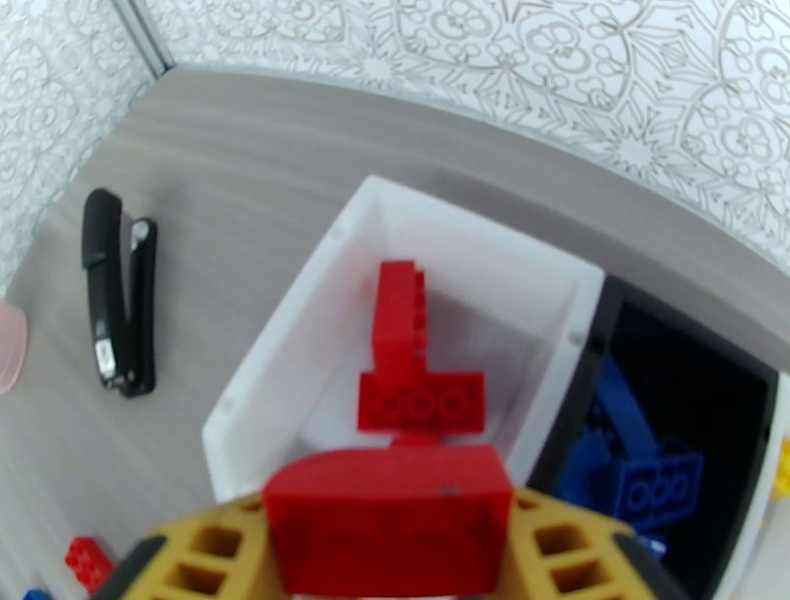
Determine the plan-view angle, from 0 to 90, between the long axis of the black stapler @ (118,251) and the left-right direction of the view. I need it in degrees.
About 75 degrees
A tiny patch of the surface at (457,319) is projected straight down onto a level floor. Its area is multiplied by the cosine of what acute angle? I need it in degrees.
About 3 degrees
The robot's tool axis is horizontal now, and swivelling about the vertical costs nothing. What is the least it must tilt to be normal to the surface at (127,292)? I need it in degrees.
About 11 degrees
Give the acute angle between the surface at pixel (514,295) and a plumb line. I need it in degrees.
About 3 degrees
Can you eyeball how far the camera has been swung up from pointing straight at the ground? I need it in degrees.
About 24 degrees
